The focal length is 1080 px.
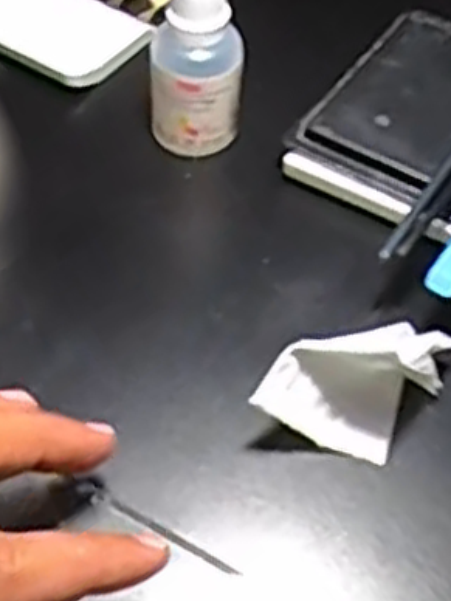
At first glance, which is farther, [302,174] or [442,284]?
[302,174]

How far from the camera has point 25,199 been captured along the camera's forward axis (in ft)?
1.21

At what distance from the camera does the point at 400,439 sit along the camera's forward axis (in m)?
0.32

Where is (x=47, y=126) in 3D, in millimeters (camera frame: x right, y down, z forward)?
(-64, -63, 387)

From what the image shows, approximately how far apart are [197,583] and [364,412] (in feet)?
0.23

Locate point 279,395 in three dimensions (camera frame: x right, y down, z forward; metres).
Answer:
(0.015, 0.026, 0.301)

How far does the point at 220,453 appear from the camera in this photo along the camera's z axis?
312mm

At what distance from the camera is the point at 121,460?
0.31 m

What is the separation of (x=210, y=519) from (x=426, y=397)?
2.95 inches

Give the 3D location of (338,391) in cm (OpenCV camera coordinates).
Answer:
(3.2, 2.5, 31.1)

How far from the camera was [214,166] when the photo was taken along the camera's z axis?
38.9cm

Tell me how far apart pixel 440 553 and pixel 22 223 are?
6.74 inches

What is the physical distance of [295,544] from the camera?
294 mm

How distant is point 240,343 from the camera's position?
1.111 feet

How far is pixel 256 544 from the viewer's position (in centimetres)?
29.3

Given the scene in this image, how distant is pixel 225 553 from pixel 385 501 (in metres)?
0.05

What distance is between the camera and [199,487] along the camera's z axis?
0.30m

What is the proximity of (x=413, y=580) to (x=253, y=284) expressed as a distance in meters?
0.11

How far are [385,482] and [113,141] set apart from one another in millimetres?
165
